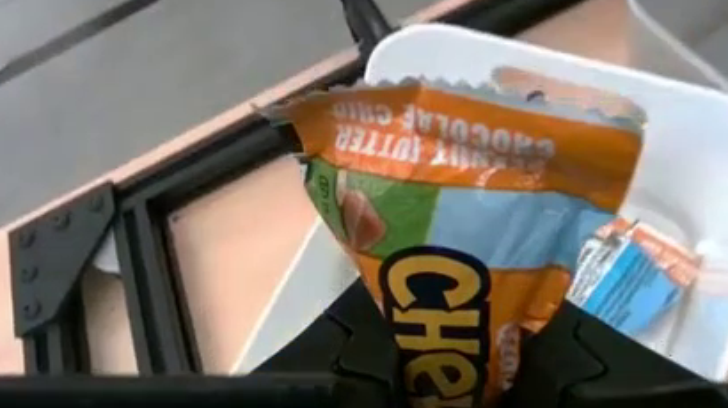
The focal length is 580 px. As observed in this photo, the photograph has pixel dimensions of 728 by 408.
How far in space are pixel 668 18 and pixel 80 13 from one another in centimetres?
203.8

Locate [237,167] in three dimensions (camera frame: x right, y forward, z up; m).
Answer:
(-0.067, 0.308, 0.020)

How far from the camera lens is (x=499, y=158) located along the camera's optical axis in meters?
0.061

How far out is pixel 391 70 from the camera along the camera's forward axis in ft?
0.721

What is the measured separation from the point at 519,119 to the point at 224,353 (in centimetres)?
24.2

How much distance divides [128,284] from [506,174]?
26.1cm

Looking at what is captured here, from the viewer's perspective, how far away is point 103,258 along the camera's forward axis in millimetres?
296

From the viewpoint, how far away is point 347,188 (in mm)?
66

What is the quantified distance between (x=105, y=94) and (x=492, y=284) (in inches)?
72.03

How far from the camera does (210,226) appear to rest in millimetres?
306

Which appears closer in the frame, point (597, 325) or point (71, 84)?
point (597, 325)

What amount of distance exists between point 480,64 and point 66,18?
6.717ft

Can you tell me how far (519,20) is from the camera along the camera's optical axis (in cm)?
29.3

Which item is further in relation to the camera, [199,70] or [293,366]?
[199,70]

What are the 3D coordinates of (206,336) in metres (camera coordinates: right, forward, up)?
(-0.074, 0.280, -0.062)

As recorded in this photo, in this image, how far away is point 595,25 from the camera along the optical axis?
28.5cm

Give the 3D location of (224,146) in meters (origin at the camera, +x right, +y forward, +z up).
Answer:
(-0.073, 0.307, 0.031)

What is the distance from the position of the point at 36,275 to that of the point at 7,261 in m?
0.046

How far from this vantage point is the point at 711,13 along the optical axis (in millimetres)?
249

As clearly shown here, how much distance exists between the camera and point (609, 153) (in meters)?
0.059

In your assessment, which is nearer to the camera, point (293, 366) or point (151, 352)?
point (293, 366)

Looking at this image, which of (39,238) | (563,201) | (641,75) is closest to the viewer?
(563,201)

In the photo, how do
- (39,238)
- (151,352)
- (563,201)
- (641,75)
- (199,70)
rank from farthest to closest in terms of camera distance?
(199,70), (39,238), (151,352), (641,75), (563,201)
